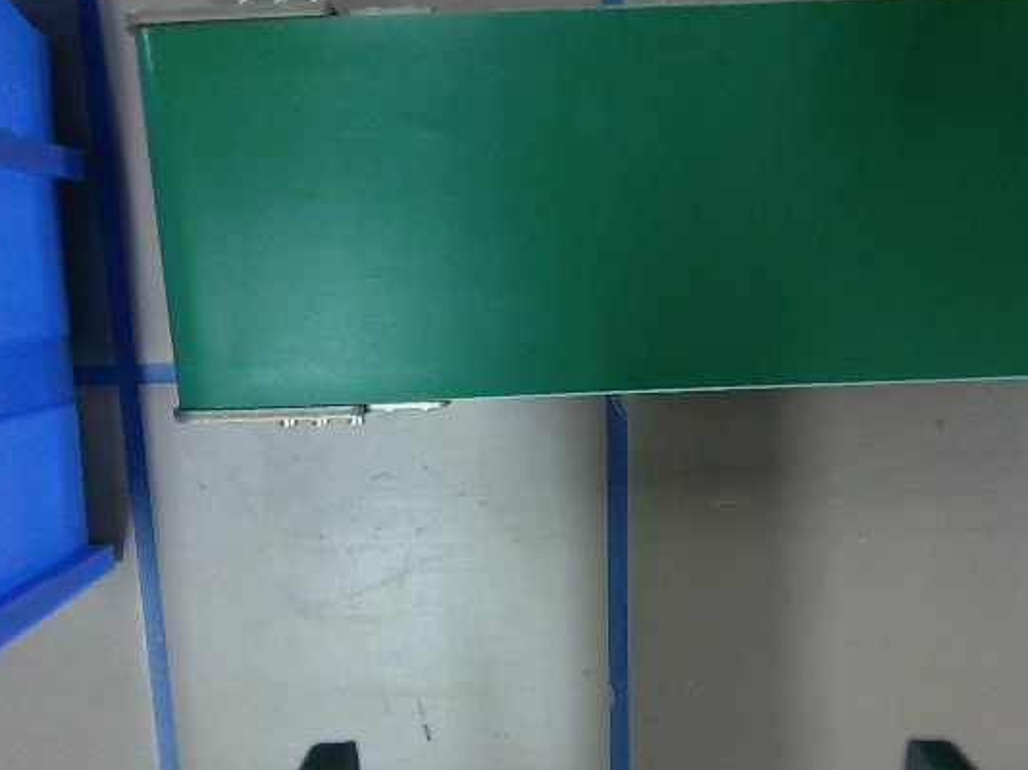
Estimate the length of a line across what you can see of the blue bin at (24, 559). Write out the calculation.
Real size ≈ 25.8 cm
Edge pixels: (31, 29), (31, 624)
Size in pixels = 624 − 29 = 595 px
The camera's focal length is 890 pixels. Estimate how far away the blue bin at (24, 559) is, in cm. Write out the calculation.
Depth = focal length × real size ÷ size in pixels = 890 × 25.8 ÷ 595 = 38.6 cm
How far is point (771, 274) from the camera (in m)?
0.364
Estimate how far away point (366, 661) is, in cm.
46.8
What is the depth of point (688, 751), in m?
0.478
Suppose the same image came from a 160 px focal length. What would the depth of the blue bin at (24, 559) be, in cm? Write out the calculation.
Depth = focal length × real size ÷ size in pixels = 160 × 25.8 ÷ 595 = 6.9 cm
